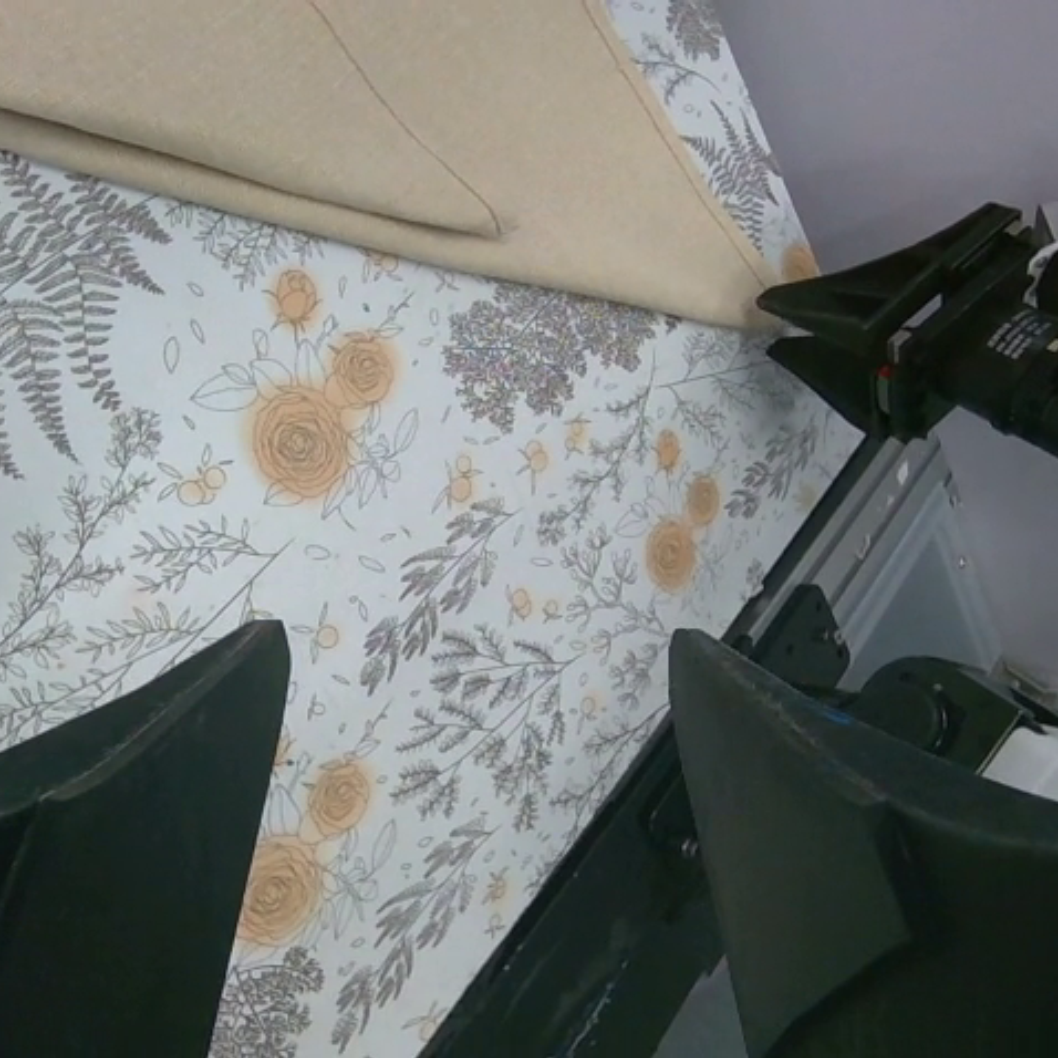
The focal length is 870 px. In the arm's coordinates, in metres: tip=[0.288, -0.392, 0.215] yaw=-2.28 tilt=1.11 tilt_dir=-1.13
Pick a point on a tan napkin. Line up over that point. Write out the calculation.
Tan napkin: at (488, 138)
Spot straight below the gripper: (129, 625)
Gap right in the image ≈ 0.144 m
Gap up in the image ≈ 0.220 m
Image right, in the arm's axes = (cos(yaw), sin(yaw)) = (cos(-2.28), sin(-2.28)) = (-0.651, -0.759)
Image up, in the arm's axes = (-sin(yaw), cos(yaw)) = (0.759, -0.651)
Move = gap right × image right + gap up × image up = 0.144 × (-0.651, -0.759) + 0.220 × (0.759, -0.651) = (0.073, -0.253) m
Target = tip + move = (0.288, -0.392) + (0.073, -0.253) = (0.361, -0.645) m
Distance to move = √(0.073² + (-0.253)²) = 0.263 m
Lined up before the move (within 0.02 m)? 0.263 ≥ 0.02, so no
